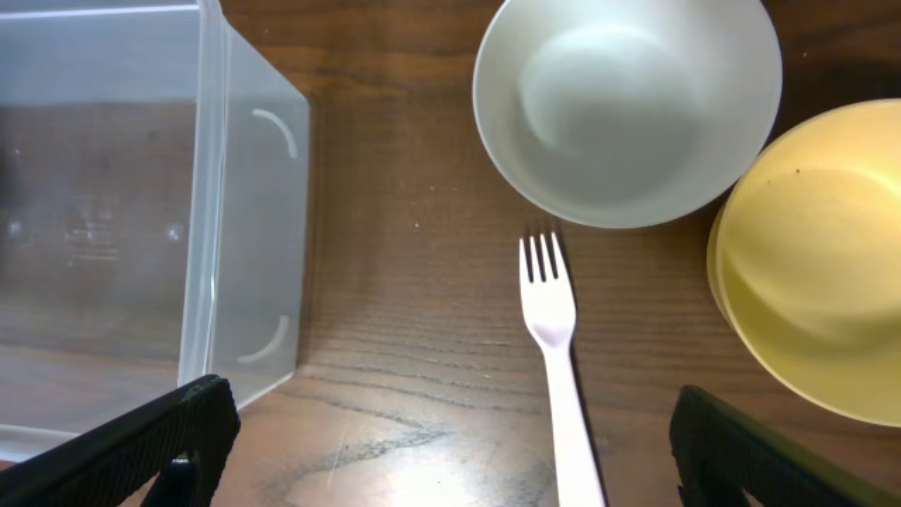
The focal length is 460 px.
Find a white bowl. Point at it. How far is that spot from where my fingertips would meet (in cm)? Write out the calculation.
Where the fingertips would meet: at (445, 419), depth ≈ 9.5 cm
White bowl: at (627, 89), depth ≈ 22.7 cm
Forward = object depth − fingertip depth = 22.7 − 9.5 = 13.2 cm
Right of the fingertips ≈ 9.1 cm
Down from the fingertips ≈ -11.6 cm
Straight-line distance = √(forward² + right² + down²) = √(13.2² + 9.1² + (-11.6)²) = 19.8 cm
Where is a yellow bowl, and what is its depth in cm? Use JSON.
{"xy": [805, 238], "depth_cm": 21.0}
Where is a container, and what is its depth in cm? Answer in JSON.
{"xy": [155, 120], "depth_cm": 27.5}
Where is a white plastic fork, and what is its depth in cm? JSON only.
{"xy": [549, 302], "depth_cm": 22.9}
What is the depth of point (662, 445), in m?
0.219
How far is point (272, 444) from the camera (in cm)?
25.6
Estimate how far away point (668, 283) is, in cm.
22.2
